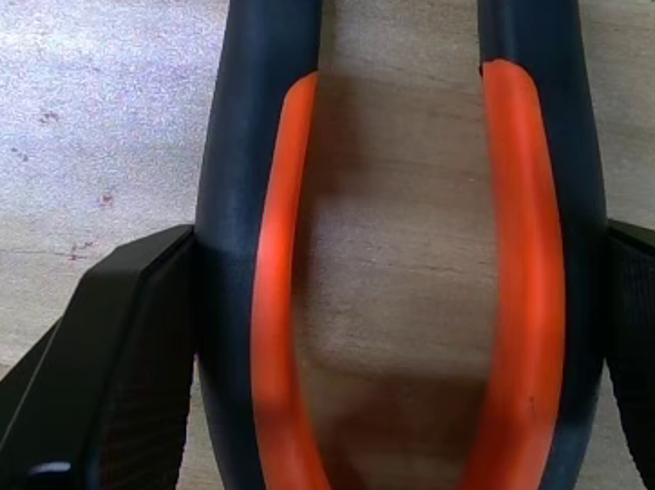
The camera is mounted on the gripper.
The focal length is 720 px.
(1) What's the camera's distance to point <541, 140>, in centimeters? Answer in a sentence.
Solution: In camera coordinates, point <541, 140> has a depth of 9.1 cm.
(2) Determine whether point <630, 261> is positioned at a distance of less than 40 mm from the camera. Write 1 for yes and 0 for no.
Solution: 0
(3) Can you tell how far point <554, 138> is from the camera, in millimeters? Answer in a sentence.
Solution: Point <554, 138> sits 91 mm from the camera.
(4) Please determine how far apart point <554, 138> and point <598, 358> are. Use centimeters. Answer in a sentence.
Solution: Point <554, 138> and point <598, 358> are 2.8 cm apart.
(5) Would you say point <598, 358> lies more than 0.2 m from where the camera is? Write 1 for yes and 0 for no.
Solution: 0
